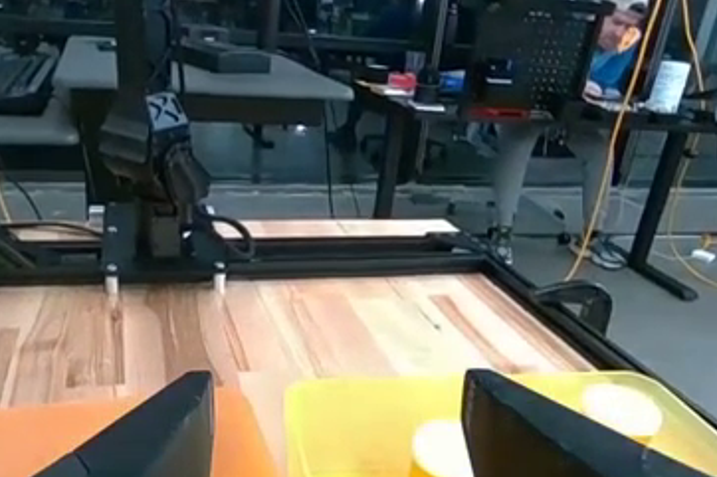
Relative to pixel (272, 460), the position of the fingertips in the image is higher.
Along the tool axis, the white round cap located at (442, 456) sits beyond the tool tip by 190 millimetres.
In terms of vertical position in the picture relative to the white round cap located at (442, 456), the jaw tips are further up.
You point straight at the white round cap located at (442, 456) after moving 69 millimetres to the right and 146 millimetres down.
